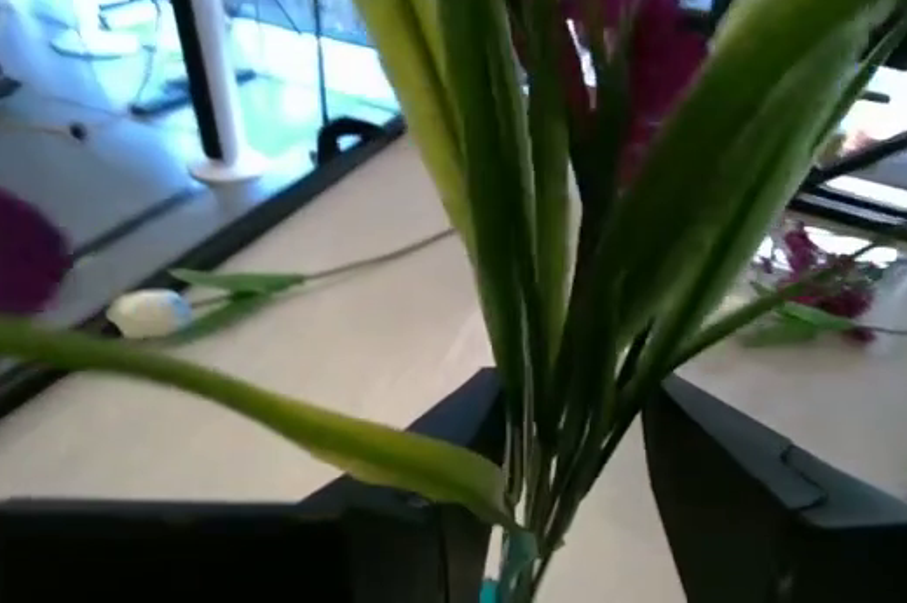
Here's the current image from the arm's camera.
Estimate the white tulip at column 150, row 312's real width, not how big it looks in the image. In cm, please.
around 3 centimeters
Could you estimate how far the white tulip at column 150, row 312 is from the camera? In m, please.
around 0.39 meters
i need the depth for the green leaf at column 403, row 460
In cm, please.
around 7 centimeters
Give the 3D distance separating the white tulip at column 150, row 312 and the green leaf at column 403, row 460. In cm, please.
around 40 centimeters
